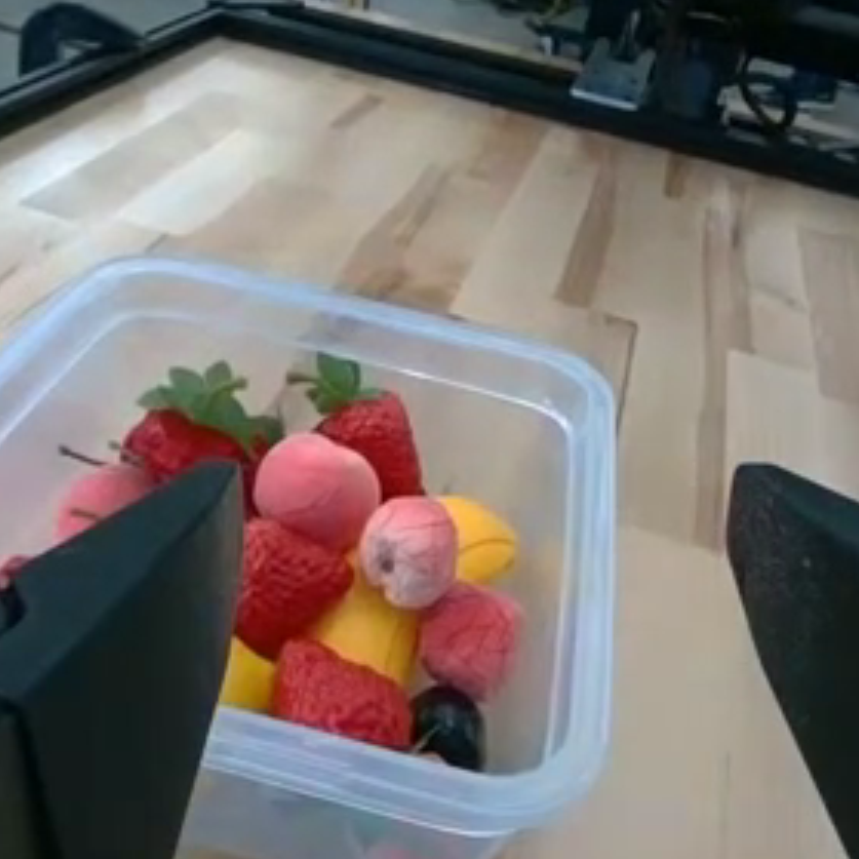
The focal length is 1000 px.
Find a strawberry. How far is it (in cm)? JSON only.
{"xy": [367, 423], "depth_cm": 32.0}
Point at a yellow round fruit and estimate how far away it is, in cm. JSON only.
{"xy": [491, 540], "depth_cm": 31.7}
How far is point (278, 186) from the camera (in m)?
0.599
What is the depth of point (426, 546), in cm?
27.2
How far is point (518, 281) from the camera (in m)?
0.525
